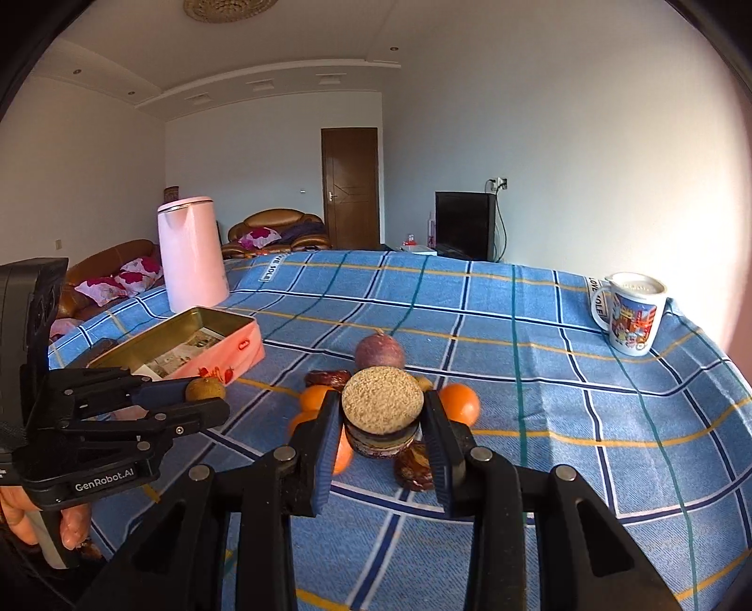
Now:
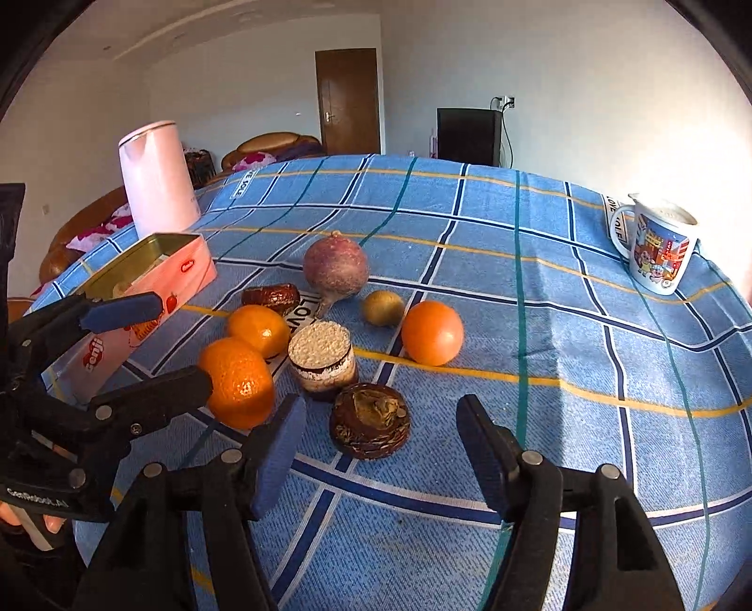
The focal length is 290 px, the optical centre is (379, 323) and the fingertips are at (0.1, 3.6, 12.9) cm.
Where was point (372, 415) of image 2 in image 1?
[425, 459]
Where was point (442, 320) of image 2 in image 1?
[463, 396]
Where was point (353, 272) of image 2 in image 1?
[396, 363]
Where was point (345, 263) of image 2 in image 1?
[390, 356]
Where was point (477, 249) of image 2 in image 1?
[482, 339]
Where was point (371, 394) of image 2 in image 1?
[422, 446]
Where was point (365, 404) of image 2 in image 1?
[420, 453]
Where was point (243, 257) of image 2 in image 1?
[287, 341]
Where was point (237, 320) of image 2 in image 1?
[309, 398]
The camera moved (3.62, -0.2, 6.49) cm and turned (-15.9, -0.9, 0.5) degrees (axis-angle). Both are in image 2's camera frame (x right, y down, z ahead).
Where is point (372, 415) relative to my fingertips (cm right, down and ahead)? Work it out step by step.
Same point in image 1: (425, 459)
Lens distortion: too large to triangulate
Depth ≈ 11.8 cm
Right of the camera ≈ -0.3 cm
Down from the camera ≈ 3.9 cm
Offset = (right, down, depth) - fingertips = (-0.3, 3.9, 11.8) - (0.1, 3.6, 12.9) = (-0.4, 0.3, -1.1) cm
If I closed now, would that point be between the fingertips? yes
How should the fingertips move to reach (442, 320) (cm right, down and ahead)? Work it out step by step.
Same point in image 1: (463, 396)
Lens distortion: too large to triangulate
Depth ≈ 15.3 cm
Right of the camera = (x - centre x) * depth / focal length = (442 - 379) * 15.3 / 290 = 3.3 cm
Down from the camera = (y - centre y) * depth / focal length = (320 - 323) * 15.3 / 290 = -0.2 cm
Offset = (right, down, depth) - fingertips = (3.3, -0.2, 15.3) - (0.1, 3.6, 12.9) = (3.2, -3.8, 2.4) cm
If I closed now, would that point be between the fingertips? no
